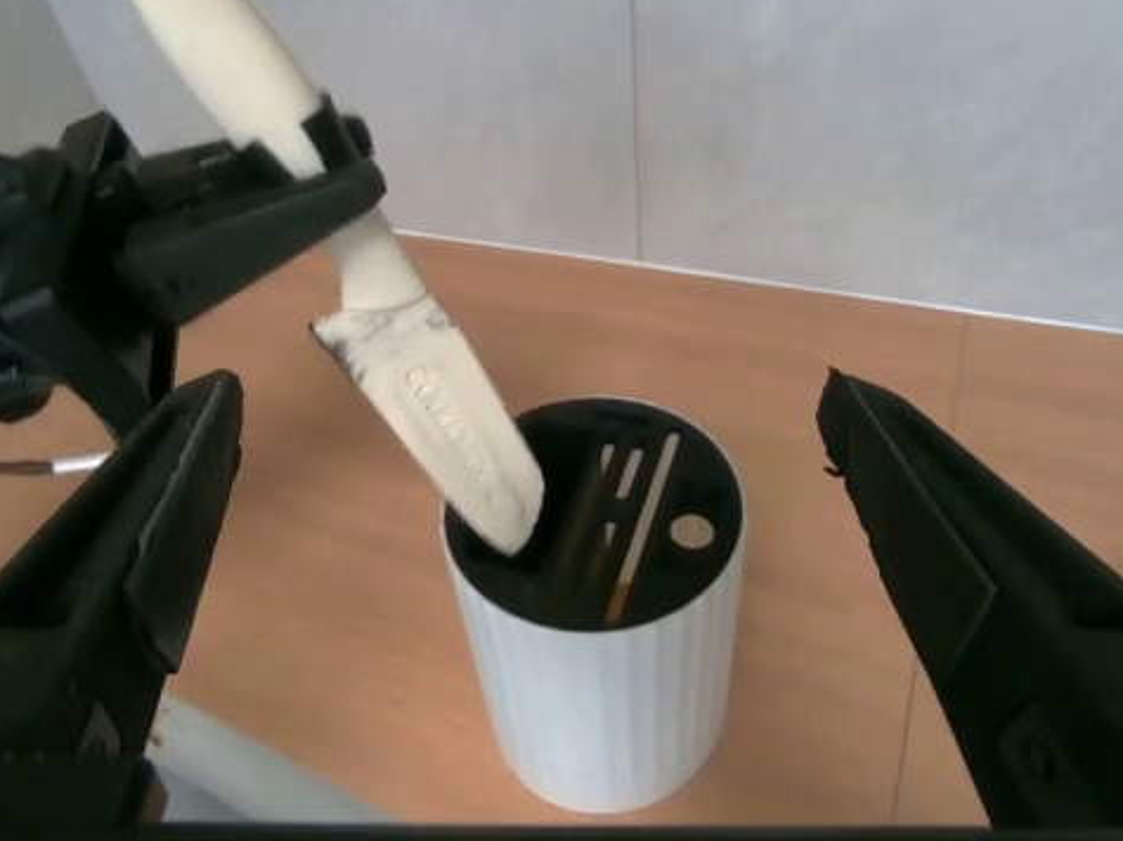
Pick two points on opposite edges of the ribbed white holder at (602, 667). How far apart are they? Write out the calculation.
Real size ≈ 12.8 cm
Opposite edges: (480, 679), (732, 655)
Size in the image = √((732 - 480)² + (679 - 655)²) = 253 px
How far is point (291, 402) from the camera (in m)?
0.824
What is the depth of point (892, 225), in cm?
67.5
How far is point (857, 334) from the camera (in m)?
0.722
